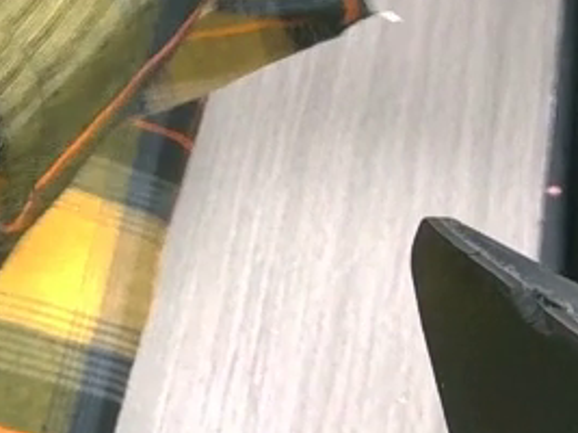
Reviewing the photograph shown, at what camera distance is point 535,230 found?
0.441 m

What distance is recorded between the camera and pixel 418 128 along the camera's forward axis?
1.430ft

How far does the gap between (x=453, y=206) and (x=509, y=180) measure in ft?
0.120

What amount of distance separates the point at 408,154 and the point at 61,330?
0.637 ft

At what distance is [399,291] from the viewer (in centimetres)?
40.8

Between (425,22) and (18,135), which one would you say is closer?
(18,135)

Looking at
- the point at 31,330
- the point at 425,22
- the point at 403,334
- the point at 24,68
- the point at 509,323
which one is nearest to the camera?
the point at 24,68

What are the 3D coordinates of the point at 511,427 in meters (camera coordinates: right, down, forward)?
(0.029, 0.027, 0.118)

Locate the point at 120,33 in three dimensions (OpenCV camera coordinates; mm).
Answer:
(-22, -24, 109)

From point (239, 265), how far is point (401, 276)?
0.078m

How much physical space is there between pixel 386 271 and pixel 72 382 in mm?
157

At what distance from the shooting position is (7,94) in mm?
94

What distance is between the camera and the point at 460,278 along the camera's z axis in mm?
134

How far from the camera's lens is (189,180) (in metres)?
0.389

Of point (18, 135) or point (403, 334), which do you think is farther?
point (403, 334)

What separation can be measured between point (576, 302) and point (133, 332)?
0.251 meters

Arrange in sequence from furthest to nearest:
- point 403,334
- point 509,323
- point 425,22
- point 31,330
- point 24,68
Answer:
point 425,22
point 403,334
point 31,330
point 509,323
point 24,68

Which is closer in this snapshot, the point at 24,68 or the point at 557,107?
the point at 24,68

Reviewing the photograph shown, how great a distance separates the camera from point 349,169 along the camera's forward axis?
0.417m

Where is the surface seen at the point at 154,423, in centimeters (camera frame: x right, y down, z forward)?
(-5.6, 8.4, 35.6)

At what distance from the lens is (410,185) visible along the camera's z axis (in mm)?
426

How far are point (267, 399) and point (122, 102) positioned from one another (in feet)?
0.872

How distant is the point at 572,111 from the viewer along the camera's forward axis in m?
0.471
